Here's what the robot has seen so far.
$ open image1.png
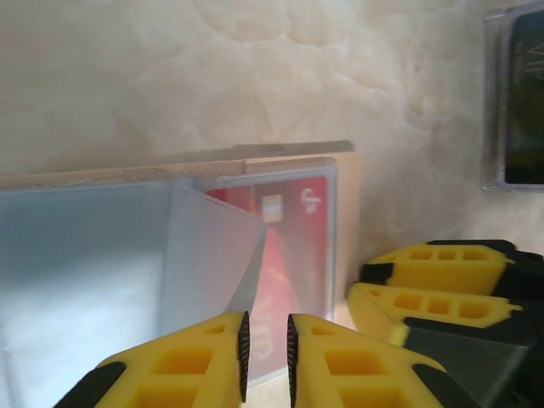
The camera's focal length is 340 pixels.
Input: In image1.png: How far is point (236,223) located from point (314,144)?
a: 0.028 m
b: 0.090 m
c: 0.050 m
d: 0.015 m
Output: c: 0.050 m
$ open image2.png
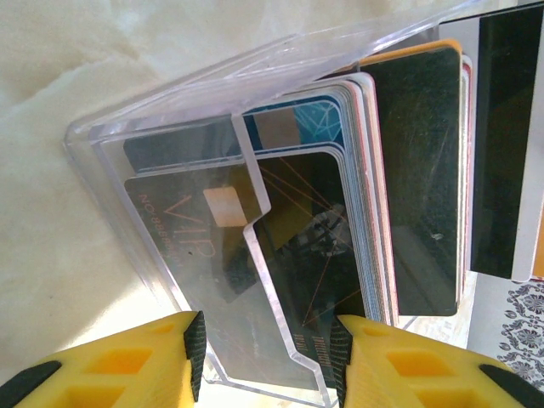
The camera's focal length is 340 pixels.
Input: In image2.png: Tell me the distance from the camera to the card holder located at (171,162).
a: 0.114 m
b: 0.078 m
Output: b: 0.078 m
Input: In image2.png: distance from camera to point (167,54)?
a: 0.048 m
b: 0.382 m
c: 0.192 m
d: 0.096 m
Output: d: 0.096 m
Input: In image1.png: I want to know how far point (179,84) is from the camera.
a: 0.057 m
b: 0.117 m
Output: b: 0.117 m
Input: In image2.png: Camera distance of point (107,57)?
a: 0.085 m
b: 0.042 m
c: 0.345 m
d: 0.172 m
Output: a: 0.085 m
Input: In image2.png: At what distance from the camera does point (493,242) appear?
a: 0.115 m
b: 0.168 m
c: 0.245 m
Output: a: 0.115 m
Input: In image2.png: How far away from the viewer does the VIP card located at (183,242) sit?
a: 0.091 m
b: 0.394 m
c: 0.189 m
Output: a: 0.091 m
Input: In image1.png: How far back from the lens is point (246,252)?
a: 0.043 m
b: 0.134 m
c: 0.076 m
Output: b: 0.134 m
